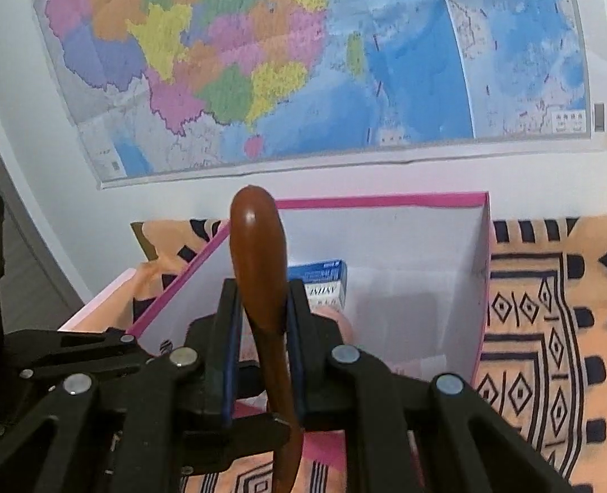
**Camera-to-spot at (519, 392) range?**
I'd say 23.9 centimetres.

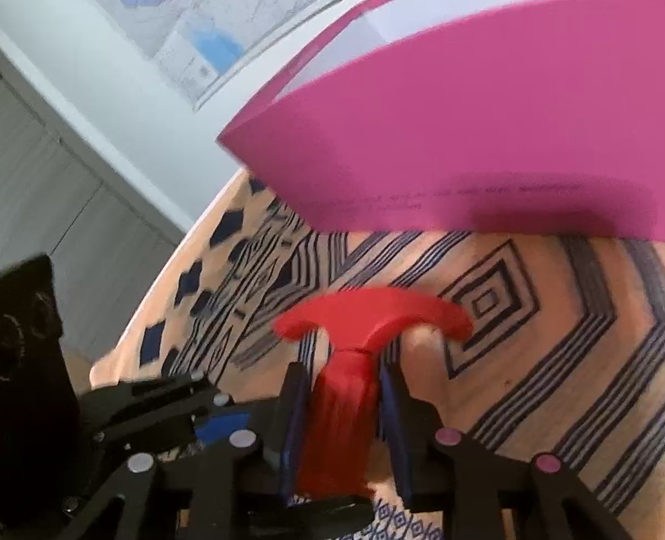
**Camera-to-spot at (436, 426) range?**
I'd say 8.3 centimetres.

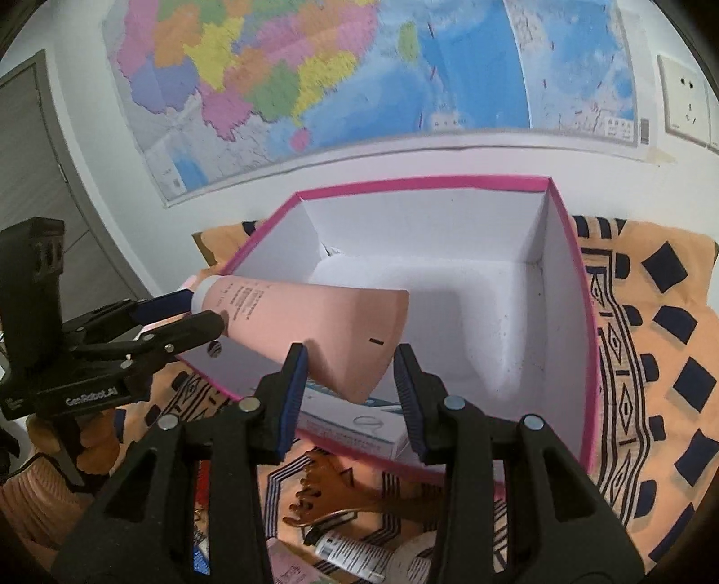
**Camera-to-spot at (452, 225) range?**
I'd say 27.3 centimetres.

